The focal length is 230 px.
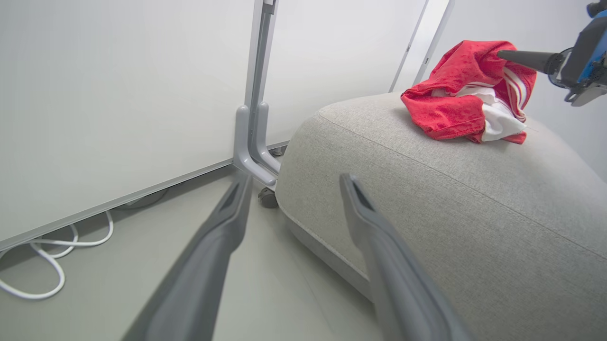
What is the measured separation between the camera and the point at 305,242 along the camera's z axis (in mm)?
505

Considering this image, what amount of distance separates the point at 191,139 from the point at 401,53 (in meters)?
1.282

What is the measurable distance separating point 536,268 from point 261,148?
67.3cm

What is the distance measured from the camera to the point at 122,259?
17.90 inches

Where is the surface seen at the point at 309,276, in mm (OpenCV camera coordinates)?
(13, 252, 516)

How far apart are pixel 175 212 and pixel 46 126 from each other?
0.318 metres

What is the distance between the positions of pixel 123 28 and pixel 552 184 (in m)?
0.674

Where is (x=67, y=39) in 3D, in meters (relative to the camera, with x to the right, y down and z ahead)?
(-0.339, -0.178, 0.309)

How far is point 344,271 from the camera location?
0.447m

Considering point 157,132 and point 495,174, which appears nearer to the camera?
point 495,174

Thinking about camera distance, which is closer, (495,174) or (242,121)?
(495,174)

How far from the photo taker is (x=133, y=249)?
0.478 meters

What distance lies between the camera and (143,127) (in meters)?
0.458

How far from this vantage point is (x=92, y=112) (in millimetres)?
375

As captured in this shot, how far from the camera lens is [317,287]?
0.496 metres

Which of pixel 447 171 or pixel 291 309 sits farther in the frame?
pixel 291 309

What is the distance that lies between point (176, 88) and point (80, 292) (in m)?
0.415

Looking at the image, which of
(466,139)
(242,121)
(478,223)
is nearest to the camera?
(478,223)

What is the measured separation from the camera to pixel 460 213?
291 mm

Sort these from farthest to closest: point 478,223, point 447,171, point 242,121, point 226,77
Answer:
1. point 242,121
2. point 226,77
3. point 447,171
4. point 478,223

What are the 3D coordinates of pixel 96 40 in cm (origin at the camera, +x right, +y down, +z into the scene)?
(-31.6, -19.0, 33.6)

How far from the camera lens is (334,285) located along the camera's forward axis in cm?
50.8

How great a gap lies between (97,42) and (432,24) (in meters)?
1.472
